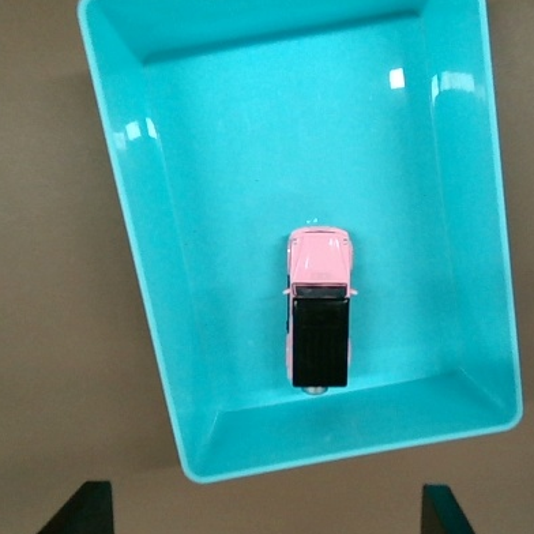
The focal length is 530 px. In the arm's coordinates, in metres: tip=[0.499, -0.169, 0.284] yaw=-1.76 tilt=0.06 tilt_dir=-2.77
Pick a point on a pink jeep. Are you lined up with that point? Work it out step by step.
Pink jeep: pixel (320, 289)
Going straight down, the gripper lands at: (280, 320)
Gap right in the picture ≈ 0.032 m
Gap up in the picture ≈ 0.032 m
Picture right, in the arm's axes = (cos(yaw), sin(yaw)) = (cos(-1.76), sin(-1.76)) = (-0.188, -0.982)
Picture up, in the arm's axes = (-sin(yaw), cos(yaw)) = (0.982, -0.188)
Move = gap right · picture right + gap up · picture up = 0.032 · (-0.188, -0.982) + 0.032 · (0.982, -0.188) = (0.025, -0.037) m
New position = tip + move = (0.499, -0.169) + (0.025, -0.037) = (0.524, -0.206) m
Distance to move = √(0.025² + (-0.037)²) = 0.045 m
Lined up (within 0.02 m)? 0.045 ≥ 0.02, so no
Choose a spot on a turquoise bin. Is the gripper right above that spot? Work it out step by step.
Turquoise bin: pixel (271, 105)
Going straight down, the gripper lands at: (280, 320)
Gap right in the picture ≈ -0.004 m
Gap up in the picture ≈ 0.172 m
Picture right, in the arm's axes = (cos(yaw), sin(yaw)) = (cos(-1.76), sin(-1.76)) = (-0.188, -0.982)
Picture up, in the arm's axes = (-sin(yaw), cos(yaw)) = (0.982, -0.188)
Move = gap right · picture right + gap up · picture up = -0.004 · (-0.188, -0.982) + 0.172 · (0.982, -0.188) = (0.170, -0.028) m
New position = tip + move = (0.499, -0.169) + (0.170, -0.028) = (0.669, -0.197) m
Distance to move = √(0.170² + (-0.028)²) = 0.172 m
Lined up (within 0.02 m)? 0.172 ≥ 0.02, so no
